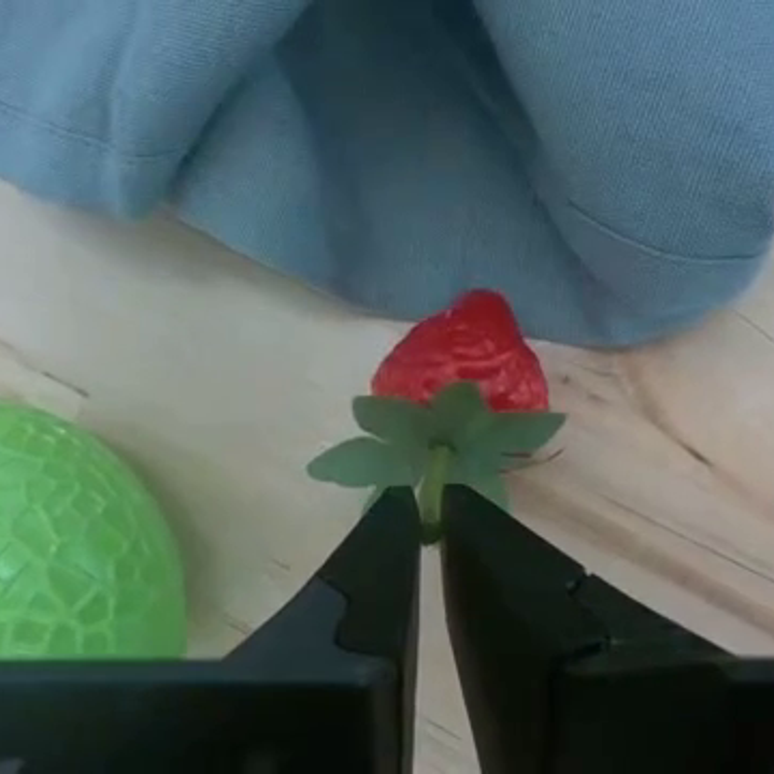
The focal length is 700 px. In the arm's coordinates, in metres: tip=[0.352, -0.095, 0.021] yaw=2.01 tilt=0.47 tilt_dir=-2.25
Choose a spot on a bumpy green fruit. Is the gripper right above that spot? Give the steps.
Bumpy green fruit: pixel (26, 540)
Spot straight below the gripper: (449, 493)
Gap right in the image ≈ -0.065 m
Gap up in the image ≈ -0.006 m
Image right, in the arm's axes = (cos(yaw), sin(yaw)) = (cos(2.01), sin(2.01)) = (-0.425, 0.905)
Image up, in the arm's axes = (-sin(yaw), cos(yaw)) = (-0.905, -0.425)
Move = gap right · image right + gap up · image up = -0.065 · (-0.425, 0.905) + (-0.006) · (-0.905, -0.425) = (0.033, -0.056) m
Goal = tip + move = (0.352, -0.095) + (0.033, -0.056) = (0.385, -0.151) m
Distance to move = √(0.033² + (-0.056)²) = 0.065 m
Lined up (within 0.02 m)? 0.065 ≥ 0.02, so no
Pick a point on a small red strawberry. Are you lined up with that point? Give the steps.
Small red strawberry: pixel (465, 349)
Spot straight below the gripper: (449, 493)
Gap right in the image ≈ 0.005 m
Gap up in the image ≈ 0.027 m
Image right, in the arm's axes = (cos(yaw), sin(yaw)) = (cos(2.01), sin(2.01)) = (-0.425, 0.905)
Image up, in the arm's axes = (-sin(yaw), cos(yaw)) = (-0.905, -0.425)
Move = gap right · image right + gap up · image up = 0.005 · (-0.425, 0.905) + 0.027 · (-0.905, -0.425) = (-0.027, -0.007) m
Goal = tip + move = (0.352, -0.095) + (-0.027, -0.007) = (0.325, -0.102) m
Distance to move = √((-0.027)² + (-0.007)²) = 0.028 m
Lined up (within 0.02 m)? 0.028 ≥ 0.02, so no
